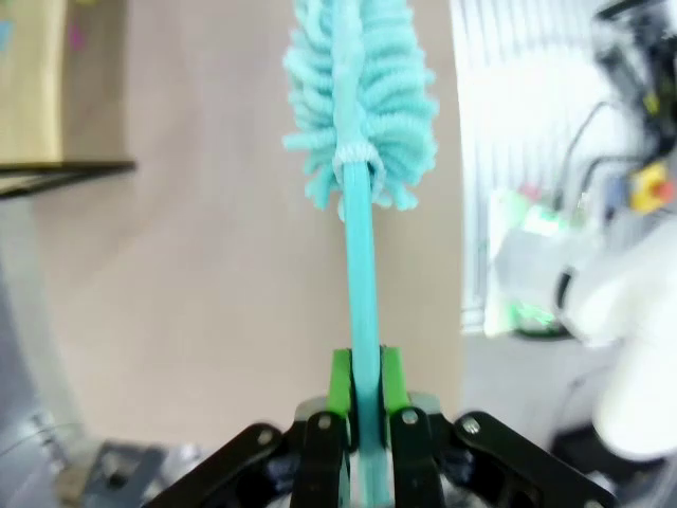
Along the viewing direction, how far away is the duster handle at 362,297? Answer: The camera sees the duster handle at 362,297 at a depth of 12.9 cm.
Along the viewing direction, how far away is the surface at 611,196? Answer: The camera sees the surface at 611,196 at a depth of 58.9 cm.
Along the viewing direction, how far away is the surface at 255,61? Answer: The camera sees the surface at 255,61 at a depth of 39.6 cm.
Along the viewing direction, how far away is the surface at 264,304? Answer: The camera sees the surface at 264,304 at a depth of 46.5 cm.
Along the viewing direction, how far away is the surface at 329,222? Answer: The camera sees the surface at 329,222 at a depth of 44.6 cm.
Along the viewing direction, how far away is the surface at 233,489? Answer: The camera sees the surface at 233,489 at a depth of 8.2 cm.
